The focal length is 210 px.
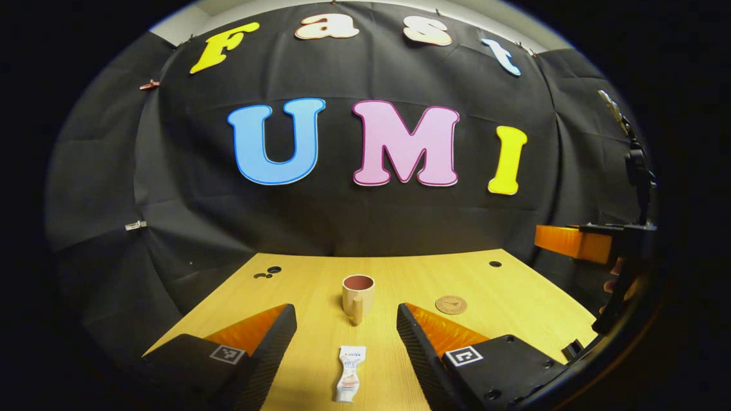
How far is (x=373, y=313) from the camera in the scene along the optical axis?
441 millimetres

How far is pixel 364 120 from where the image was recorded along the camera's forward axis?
58.8 cm

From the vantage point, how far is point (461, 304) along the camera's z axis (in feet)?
1.472

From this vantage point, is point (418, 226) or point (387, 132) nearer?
point (387, 132)

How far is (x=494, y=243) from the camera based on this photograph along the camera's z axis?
745mm

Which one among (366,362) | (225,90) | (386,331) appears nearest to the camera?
(366,362)

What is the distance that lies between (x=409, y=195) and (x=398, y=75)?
465mm

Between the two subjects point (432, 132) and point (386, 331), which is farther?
point (432, 132)

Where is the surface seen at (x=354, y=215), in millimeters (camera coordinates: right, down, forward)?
(-37, 40, 697)

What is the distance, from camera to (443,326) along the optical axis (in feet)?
0.340

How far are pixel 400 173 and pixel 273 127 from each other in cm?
44.6

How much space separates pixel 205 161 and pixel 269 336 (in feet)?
2.619

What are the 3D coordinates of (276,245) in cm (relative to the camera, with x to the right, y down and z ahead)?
(-34.2, 17.2, 72.2)

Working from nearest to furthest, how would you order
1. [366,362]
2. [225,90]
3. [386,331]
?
[366,362], [386,331], [225,90]

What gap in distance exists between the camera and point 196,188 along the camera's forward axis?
1.990 feet

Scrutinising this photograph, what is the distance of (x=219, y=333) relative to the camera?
0.076 meters

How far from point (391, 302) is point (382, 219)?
32.1cm

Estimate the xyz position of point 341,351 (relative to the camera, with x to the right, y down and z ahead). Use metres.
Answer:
(-0.042, 0.326, 0.307)

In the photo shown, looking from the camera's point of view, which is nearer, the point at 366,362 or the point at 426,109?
the point at 366,362

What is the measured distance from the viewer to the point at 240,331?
0.280 ft

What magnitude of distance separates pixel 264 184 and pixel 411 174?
50.1cm

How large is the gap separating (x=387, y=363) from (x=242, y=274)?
0.554m

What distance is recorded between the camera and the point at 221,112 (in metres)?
0.537
